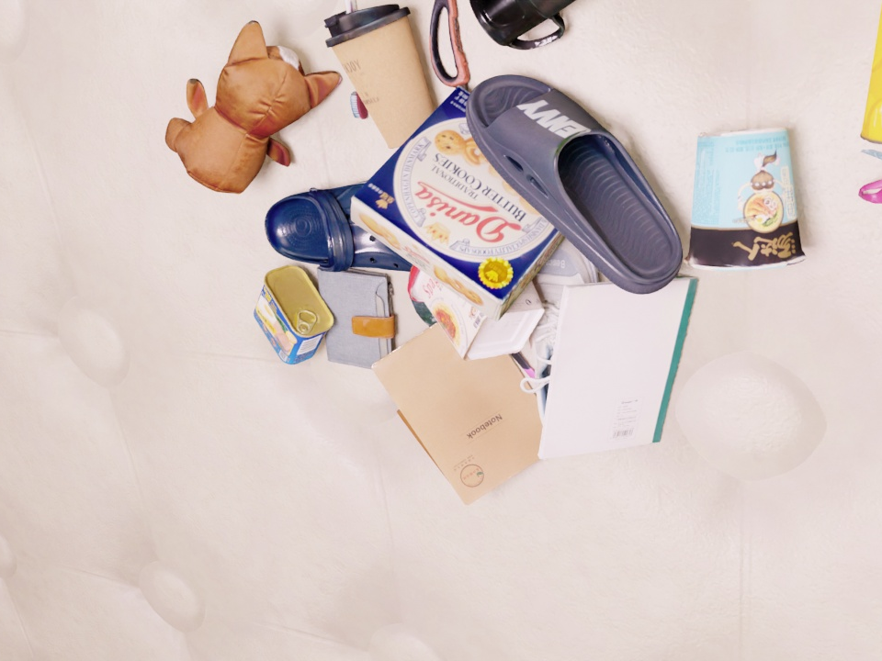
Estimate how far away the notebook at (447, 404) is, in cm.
100.8
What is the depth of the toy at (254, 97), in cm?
96.4
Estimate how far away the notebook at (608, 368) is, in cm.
88.9
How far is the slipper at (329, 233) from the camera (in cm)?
97.4
